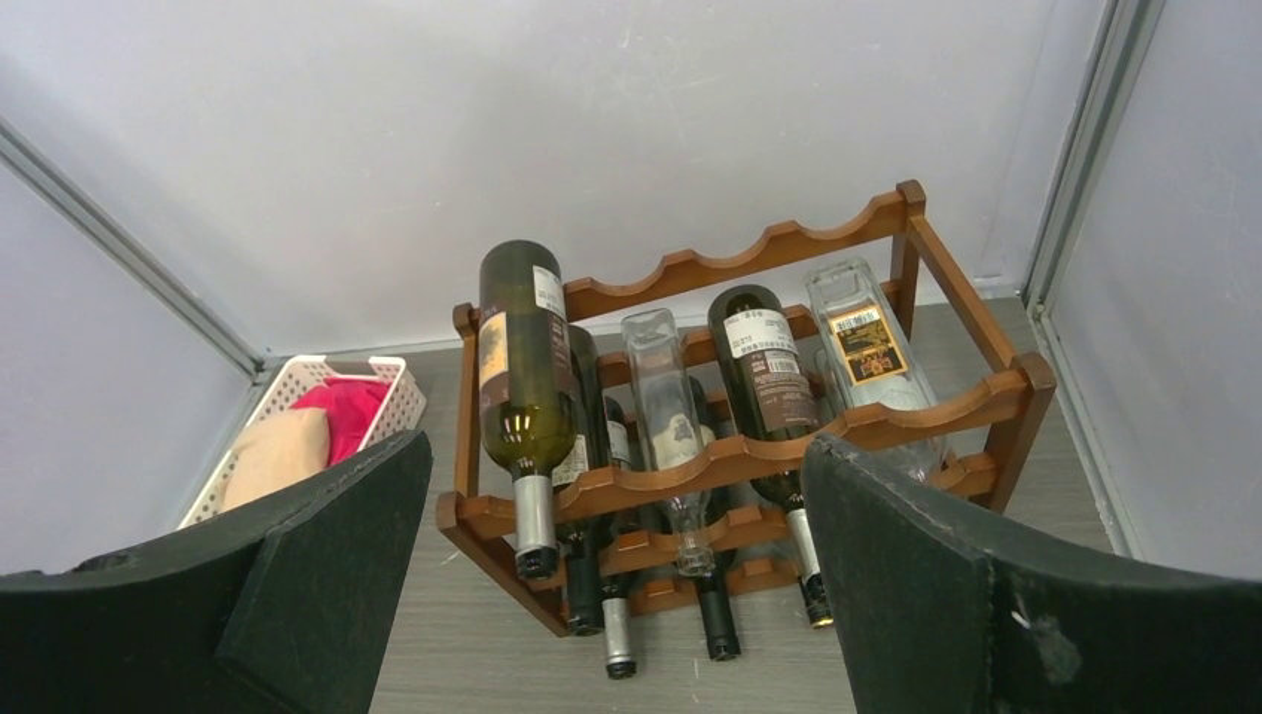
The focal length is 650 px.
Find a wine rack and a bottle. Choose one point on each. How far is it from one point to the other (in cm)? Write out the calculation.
Wine rack: pixel (1005, 402), depth ≈ 42.8 cm
Bottle: pixel (527, 415), depth ≈ 47.3 cm
Offset in the image plane ≈ 32.6 cm
Depth offset = 47.3 - 42.8 = 4.5 cm
Total distance = sqrt(offset in the image plane^2 + depth offset^2) = sqrt(32.6^2 + 4.5^2) = 32.9 cm
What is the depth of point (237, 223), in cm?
86.5
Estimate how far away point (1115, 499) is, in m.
0.604
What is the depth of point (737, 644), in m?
0.576
